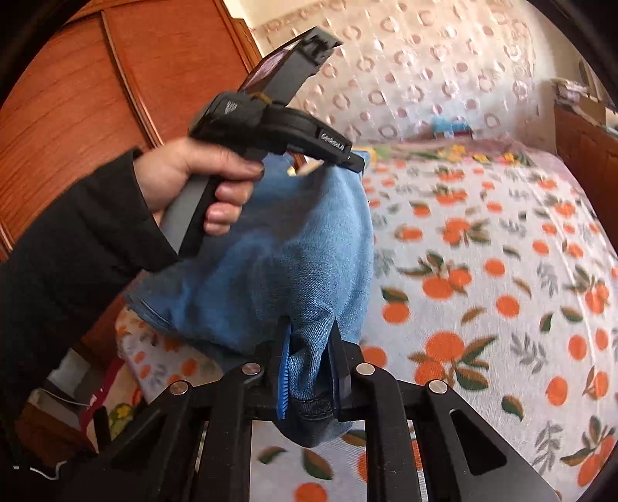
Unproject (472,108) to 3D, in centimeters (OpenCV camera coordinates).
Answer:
(134.8, -127.6, 131.2)

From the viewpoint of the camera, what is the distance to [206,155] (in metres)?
0.15

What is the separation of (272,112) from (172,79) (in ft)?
3.45

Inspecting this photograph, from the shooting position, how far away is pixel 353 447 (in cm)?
12.2

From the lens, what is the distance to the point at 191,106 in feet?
2.64

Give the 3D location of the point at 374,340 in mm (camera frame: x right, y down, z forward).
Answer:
(53, 56, 176)

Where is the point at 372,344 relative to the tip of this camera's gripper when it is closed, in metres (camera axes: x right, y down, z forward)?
(0.050, 0.023, 0.045)

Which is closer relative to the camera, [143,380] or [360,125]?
[143,380]

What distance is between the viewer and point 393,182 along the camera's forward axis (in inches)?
13.75

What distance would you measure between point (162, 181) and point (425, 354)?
8.77 inches

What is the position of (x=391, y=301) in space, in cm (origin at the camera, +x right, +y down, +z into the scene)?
(7.2, 3.0, 19.7)

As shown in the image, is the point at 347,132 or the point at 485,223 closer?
the point at 485,223

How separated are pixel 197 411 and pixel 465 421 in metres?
0.09

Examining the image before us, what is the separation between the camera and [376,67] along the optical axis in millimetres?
1470

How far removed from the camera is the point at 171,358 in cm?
24.1

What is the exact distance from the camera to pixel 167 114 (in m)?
0.73

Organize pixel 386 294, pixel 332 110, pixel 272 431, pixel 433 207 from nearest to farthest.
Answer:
pixel 272 431
pixel 386 294
pixel 433 207
pixel 332 110

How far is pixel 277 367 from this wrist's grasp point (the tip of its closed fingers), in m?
0.05

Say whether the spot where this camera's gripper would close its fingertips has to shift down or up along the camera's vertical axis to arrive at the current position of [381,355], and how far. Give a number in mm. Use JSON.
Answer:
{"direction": "down", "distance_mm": 29}

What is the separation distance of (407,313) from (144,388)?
30.0 cm

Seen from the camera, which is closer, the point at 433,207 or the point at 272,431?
the point at 272,431

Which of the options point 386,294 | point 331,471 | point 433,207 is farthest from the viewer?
point 433,207

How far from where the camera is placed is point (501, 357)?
0.12 m

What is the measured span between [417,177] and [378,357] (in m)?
0.30

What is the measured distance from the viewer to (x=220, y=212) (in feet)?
0.57

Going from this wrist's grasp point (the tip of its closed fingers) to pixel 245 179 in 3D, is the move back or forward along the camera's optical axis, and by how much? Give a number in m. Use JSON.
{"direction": "forward", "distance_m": 0.043}

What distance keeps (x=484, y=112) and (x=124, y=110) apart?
2.33 meters
